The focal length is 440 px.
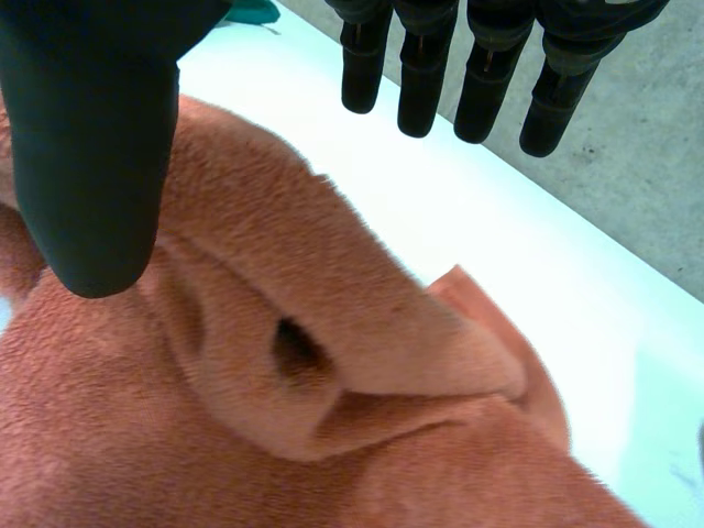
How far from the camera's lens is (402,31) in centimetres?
69.0

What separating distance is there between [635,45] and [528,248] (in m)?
0.31

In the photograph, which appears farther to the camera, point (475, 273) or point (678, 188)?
point (678, 188)

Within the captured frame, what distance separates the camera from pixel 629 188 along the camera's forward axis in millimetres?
578

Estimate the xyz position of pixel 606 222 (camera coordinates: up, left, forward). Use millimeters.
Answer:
(53, -364, 606)

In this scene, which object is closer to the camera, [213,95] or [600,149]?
[213,95]

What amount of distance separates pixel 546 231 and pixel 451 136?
0.21 meters

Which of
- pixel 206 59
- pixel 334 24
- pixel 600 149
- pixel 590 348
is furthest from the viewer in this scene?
pixel 334 24

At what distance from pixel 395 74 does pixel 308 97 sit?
10.85 inches

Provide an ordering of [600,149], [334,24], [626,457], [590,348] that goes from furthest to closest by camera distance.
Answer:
[334,24] → [600,149] → [590,348] → [626,457]

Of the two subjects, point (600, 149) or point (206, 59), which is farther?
point (600, 149)

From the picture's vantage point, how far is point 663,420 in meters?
0.32

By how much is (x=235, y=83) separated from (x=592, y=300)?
417 millimetres

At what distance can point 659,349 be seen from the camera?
1.322ft

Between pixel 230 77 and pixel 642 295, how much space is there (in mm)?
513

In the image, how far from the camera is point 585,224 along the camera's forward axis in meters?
0.60

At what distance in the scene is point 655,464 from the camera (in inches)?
10.86

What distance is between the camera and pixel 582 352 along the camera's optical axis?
1.114 ft

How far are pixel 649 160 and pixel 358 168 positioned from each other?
40.8 cm

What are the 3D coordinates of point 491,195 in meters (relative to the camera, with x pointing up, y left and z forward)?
(0.078, -0.170, 0.516)

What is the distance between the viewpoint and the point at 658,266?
58.4 centimetres

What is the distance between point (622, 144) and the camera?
56.8 centimetres

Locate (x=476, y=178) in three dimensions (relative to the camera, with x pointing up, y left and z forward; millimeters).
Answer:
(102, -160, 539)
